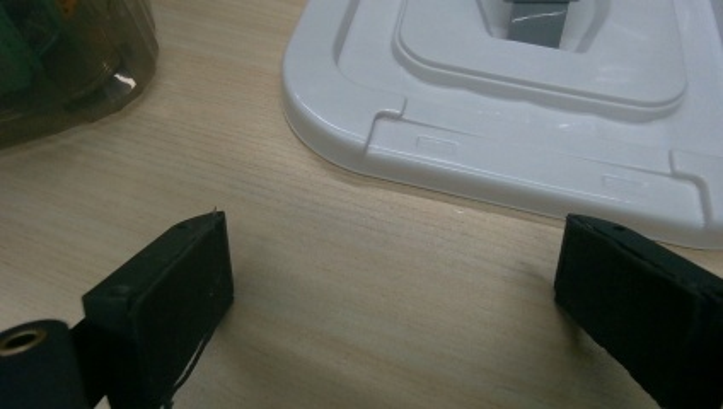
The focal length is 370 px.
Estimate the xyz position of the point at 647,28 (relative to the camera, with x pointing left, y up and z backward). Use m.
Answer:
(-0.103, 0.063, -0.132)

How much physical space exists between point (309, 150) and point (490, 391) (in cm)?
8.5

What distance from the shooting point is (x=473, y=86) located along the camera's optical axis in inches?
4.84

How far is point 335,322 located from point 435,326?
0.026 meters

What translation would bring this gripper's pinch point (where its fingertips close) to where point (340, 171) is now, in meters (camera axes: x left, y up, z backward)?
(0.015, 0.017, -0.005)

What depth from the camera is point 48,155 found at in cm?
12.1

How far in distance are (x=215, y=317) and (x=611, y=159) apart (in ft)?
0.376

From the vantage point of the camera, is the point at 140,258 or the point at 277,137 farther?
the point at 277,137

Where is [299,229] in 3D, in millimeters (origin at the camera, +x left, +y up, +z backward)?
(18, -7, -108)

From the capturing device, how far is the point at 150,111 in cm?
13.0

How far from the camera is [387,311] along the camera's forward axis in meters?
0.097

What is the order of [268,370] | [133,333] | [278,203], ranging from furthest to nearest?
[278,203] > [268,370] > [133,333]

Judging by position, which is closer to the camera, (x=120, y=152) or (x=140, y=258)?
(x=140, y=258)

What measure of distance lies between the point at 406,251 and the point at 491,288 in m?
0.025

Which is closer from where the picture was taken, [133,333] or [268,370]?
[133,333]

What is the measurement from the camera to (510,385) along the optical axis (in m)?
0.089

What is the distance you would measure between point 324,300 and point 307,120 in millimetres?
54

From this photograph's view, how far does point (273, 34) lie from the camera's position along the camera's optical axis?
149 millimetres

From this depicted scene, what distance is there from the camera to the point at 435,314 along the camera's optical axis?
0.318 feet

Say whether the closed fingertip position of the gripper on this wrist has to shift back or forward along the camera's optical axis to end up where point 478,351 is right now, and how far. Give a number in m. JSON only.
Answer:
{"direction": "back", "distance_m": 0.020}

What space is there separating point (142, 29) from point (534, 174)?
0.154 metres

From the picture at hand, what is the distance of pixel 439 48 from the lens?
12.6 centimetres

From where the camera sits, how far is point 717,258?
103 mm

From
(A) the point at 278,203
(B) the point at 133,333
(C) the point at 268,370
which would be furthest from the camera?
(A) the point at 278,203

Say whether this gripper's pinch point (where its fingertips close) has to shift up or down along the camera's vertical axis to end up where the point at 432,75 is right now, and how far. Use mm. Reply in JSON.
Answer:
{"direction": "up", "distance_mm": 50}

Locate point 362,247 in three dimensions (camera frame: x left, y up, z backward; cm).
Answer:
(0.0, -1.2, -10.6)

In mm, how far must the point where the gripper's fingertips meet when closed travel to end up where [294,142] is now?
43
